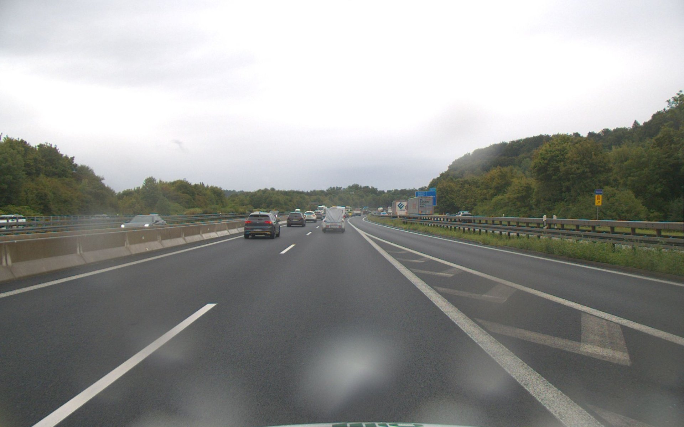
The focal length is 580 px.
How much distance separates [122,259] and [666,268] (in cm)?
1560

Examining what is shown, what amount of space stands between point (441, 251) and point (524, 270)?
7772 millimetres

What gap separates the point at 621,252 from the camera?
697 inches

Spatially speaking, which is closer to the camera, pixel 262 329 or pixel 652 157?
pixel 262 329

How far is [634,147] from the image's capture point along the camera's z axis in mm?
68338

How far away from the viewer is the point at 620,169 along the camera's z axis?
232ft

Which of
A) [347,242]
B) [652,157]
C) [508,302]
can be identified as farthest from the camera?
[652,157]

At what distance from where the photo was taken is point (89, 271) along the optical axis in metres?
14.7

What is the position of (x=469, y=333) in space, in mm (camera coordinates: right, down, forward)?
(1558, 1514, 7377)

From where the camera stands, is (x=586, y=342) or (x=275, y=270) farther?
(x=275, y=270)

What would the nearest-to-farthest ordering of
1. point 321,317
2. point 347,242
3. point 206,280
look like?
point 321,317 < point 206,280 < point 347,242

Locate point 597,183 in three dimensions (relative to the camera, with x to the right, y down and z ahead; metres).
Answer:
(25.09, -2.55, 57.81)

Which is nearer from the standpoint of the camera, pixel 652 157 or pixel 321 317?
pixel 321 317

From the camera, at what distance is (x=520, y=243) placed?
25.4m

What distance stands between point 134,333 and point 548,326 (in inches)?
216

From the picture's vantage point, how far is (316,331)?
7.35 metres

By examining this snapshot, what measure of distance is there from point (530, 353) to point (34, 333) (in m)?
6.06

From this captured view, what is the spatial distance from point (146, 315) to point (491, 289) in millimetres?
6593

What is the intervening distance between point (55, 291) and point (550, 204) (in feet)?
203

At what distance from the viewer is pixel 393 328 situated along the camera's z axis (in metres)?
7.67

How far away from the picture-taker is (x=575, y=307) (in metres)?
9.50

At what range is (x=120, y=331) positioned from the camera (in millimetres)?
7420

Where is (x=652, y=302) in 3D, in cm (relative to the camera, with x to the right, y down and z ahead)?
(540, 156, 1019)
